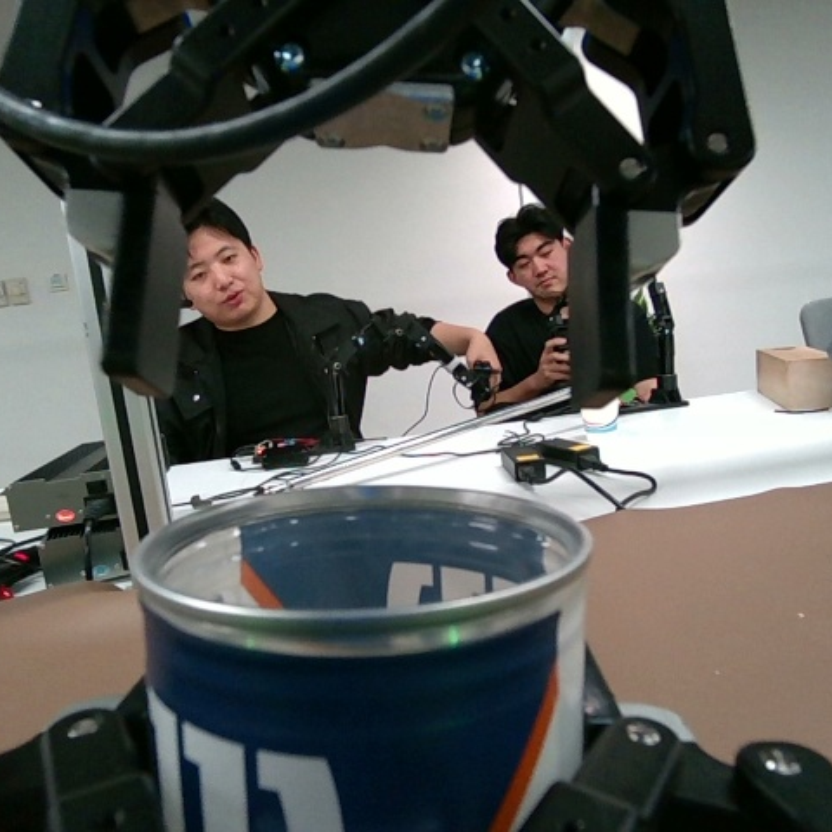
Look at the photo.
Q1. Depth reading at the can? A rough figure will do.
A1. 90 millimetres.

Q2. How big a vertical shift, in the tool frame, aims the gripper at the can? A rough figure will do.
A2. 38 millimetres up.

